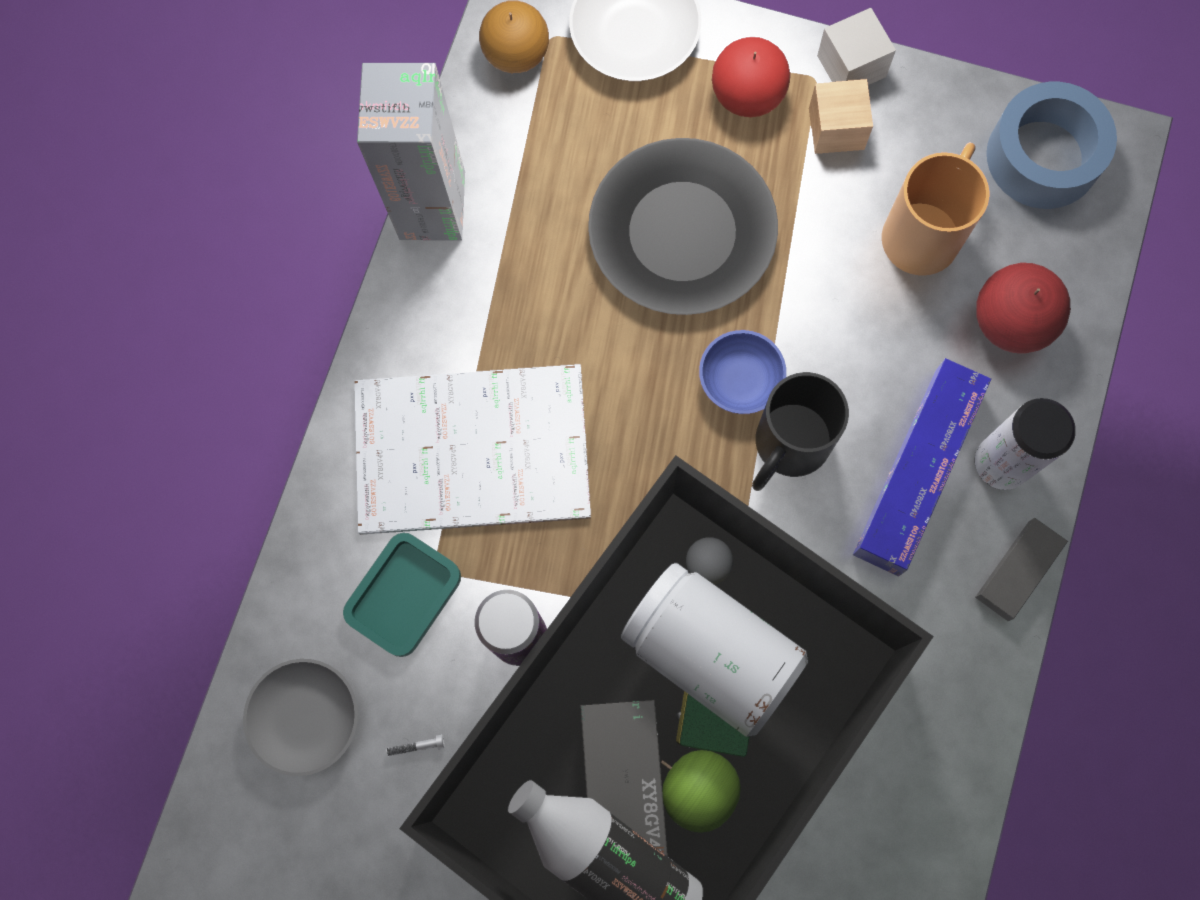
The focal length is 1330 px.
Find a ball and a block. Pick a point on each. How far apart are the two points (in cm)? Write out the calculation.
Ball: at (710, 559), depth ≈ 118.5 cm
Block: at (840, 116), depth ≈ 127.8 cm
Difference across the image ≈ 43.8 cm
Depth difference = 127.8 - 118.5 = 9.3 cm
Distance = sqrt(difference across the image^2 + depth difference^2) = sqrt(43.8^2 + 9.3^2) = 44.8 cm
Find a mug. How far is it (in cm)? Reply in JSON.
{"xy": [802, 424], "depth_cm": 125.5}
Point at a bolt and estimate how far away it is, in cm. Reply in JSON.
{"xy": [417, 746], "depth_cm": 118.8}
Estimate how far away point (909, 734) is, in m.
1.191
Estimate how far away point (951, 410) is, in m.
1.217
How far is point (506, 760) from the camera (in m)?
1.190
